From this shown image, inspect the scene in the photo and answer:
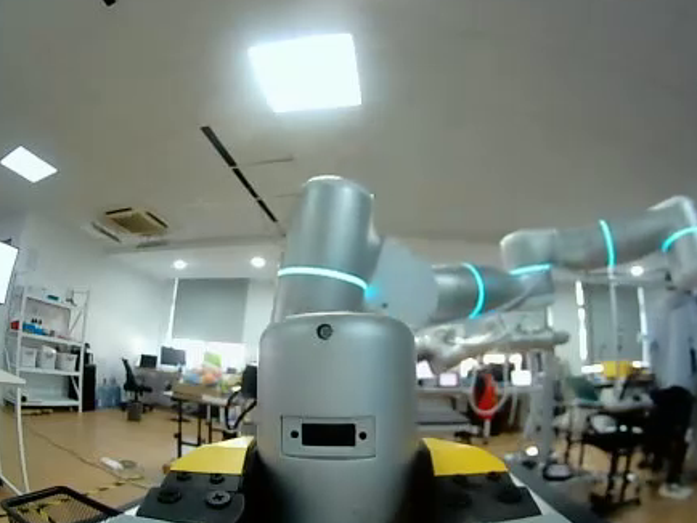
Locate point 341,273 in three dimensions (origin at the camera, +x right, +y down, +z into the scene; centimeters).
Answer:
(-0.7, 1.2, 33.9)

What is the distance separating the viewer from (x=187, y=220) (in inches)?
149.80

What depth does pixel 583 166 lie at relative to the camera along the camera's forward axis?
2428mm

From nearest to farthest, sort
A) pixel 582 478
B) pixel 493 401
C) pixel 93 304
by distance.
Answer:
pixel 582 478 → pixel 493 401 → pixel 93 304

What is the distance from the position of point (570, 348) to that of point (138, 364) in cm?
688.3

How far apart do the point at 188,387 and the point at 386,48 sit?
7.974ft

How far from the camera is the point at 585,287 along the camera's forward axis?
4218 mm

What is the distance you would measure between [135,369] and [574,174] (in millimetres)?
6488

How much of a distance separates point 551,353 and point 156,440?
3902mm

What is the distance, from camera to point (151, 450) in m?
2.56

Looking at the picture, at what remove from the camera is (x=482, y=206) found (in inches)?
132.35

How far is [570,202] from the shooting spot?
3031 millimetres

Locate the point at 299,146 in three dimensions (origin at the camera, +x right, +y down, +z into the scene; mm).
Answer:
(-385, -922, 2595)

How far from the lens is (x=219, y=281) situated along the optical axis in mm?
5367

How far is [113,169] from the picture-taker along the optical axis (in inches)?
102.45

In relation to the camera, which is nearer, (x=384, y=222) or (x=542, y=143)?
(x=542, y=143)

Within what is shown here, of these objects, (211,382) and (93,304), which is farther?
(93,304)

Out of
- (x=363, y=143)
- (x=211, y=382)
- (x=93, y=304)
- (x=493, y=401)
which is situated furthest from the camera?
(x=93, y=304)

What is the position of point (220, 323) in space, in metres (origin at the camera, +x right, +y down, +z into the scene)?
(-2.043, 0.961, 5.113)

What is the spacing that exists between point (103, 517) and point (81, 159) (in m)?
3.29

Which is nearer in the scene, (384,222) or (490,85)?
(490,85)

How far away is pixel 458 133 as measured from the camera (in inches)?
92.80

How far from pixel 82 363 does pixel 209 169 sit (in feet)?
10.84
